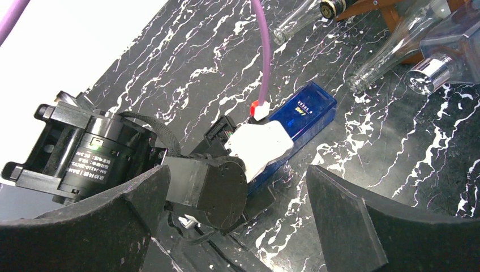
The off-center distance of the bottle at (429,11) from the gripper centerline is 26.9cm to the right.
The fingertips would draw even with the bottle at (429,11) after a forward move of 26.8cm.
